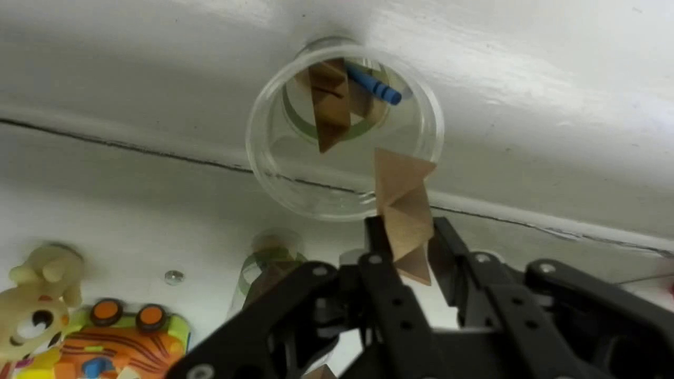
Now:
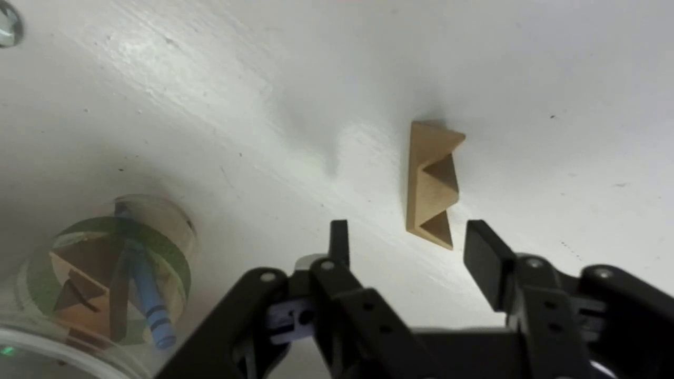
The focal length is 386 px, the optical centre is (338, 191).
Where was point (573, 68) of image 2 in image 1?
out of view
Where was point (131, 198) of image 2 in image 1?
[315, 38]
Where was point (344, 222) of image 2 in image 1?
moved
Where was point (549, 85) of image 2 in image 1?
out of view
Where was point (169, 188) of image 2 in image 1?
[340, 18]
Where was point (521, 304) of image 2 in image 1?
on the gripper
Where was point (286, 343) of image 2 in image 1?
on the gripper
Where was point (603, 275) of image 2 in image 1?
on the gripper
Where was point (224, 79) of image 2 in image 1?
out of view
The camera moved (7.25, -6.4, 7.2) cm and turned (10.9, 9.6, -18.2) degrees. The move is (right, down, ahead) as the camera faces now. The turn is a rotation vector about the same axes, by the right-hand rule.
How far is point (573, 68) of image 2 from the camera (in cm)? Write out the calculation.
In image 1: out of view, so can't triangulate
Depth by eye ~ 17.9 cm
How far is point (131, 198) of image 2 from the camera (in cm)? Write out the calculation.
In image 1: (315, 38)
Lens distortion: small
With the camera's turn undone = (315, 38) rotated by (-10.9, -9.6, 18.2) degrees = (289, 106)
Shift in x = 289 - 131 = 158 px
Pixels from centre = 289 - 338 = -49 px
Depth = (focal length * move right - pixels from centre * move ahead) / shift = (386 * 7.25 - (-49) * 7.2) / 158 = (2798.5 - (-352.8)) / 158 = 3151.3 / 158 = 19.9 cm
